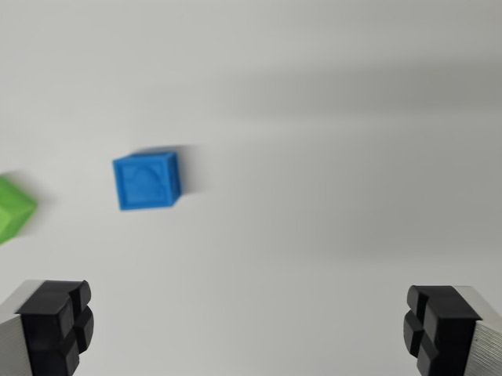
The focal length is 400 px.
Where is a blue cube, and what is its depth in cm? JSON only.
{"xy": [147, 178], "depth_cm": 40.5}
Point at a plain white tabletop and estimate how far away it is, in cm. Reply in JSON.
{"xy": [329, 157], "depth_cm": 45.2}
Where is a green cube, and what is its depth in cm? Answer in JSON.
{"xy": [13, 207], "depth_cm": 42.2}
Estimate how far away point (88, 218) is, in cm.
46.4
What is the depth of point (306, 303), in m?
0.485
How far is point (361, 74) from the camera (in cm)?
43.5
